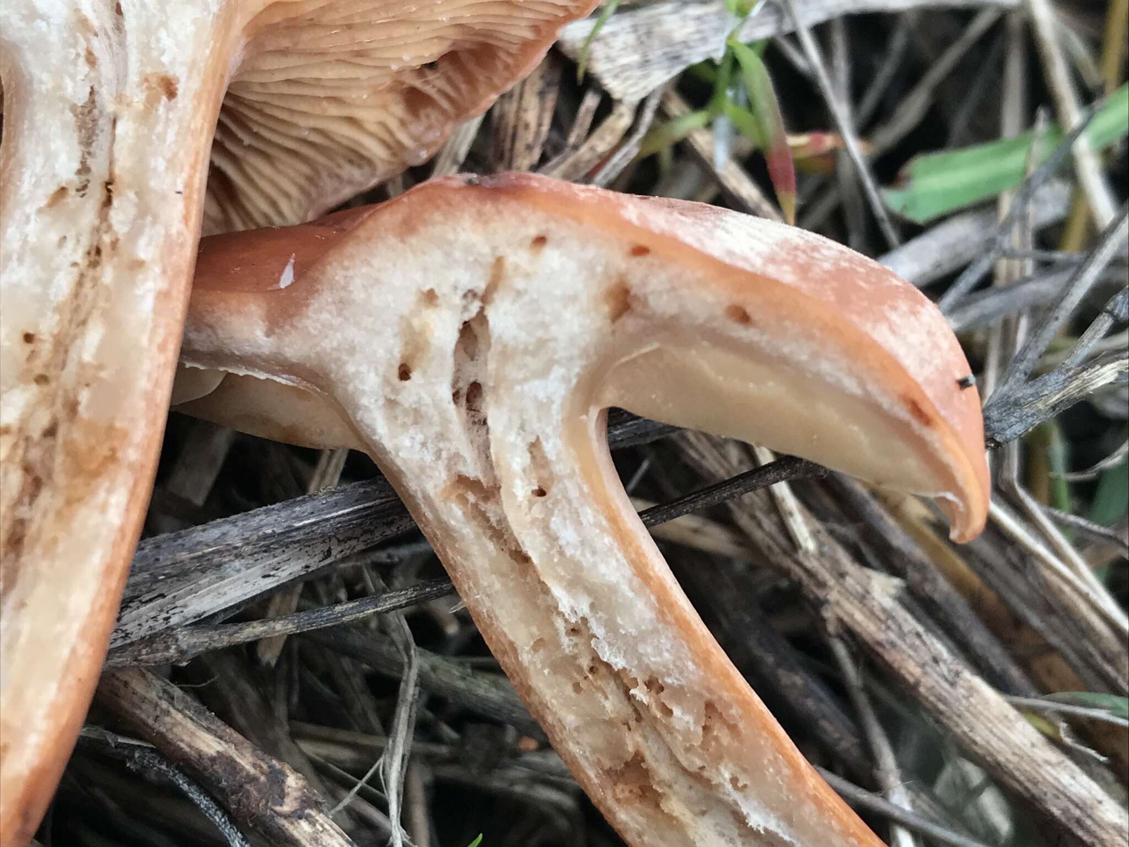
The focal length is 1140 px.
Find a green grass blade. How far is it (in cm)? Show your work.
Pixel: (767, 124)
Edge pixels: (735, 38), (794, 221)
Span in the image = √((794 − 735)² + (221 − 38)²) = 192 px
Real span ≈ 1.6 cm
Distance = focal length × real span ÷ span in the image = 1140 × 1.6 ÷ 192 = 9.5 cm
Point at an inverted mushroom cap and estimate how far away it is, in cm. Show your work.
Pixel: (734, 332)
Edge pixels: (203, 242), (977, 411)
Span in the image = √((977 − 203)² + (411 − 242)²) = 792 px
Real span ≈ 4.4 cm
Distance = focal length × real span ÷ span in the image = 1140 × 4.4 ÷ 792 = 6.3 cm
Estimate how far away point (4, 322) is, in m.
0.063
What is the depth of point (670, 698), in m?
0.070
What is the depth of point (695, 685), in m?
0.070
